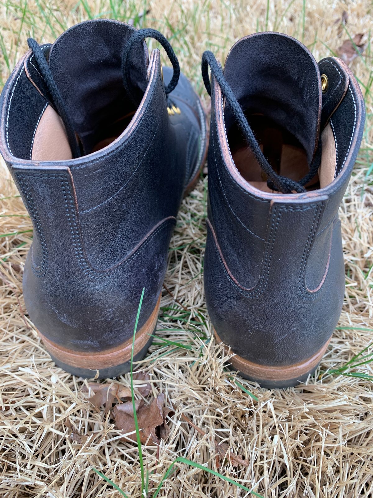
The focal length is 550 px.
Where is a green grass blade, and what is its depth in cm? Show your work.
Pixel: (133, 397)
Edge pixels: (142, 290), (142, 493)
Size in pixels = 493 - 290 = 203 px
True size ≈ 11.4 cm
Distance from the camera = focal length × true size / size in pixels = 550 × 11.4 / 203 = 30.9 cm
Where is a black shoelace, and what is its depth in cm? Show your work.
Pixel: (126, 77)
Edge pixels: (51, 97), (173, 52)
Size in pixels = √((173 - 51)² + (97 - 52)²) = 130 px
True size ≈ 8.6 cm
Distance from the camera = focal length × true size / size in pixels = 550 × 8.6 / 130 = 36.4 cm
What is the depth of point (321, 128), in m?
0.35
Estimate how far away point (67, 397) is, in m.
0.36
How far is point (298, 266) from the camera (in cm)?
29.4
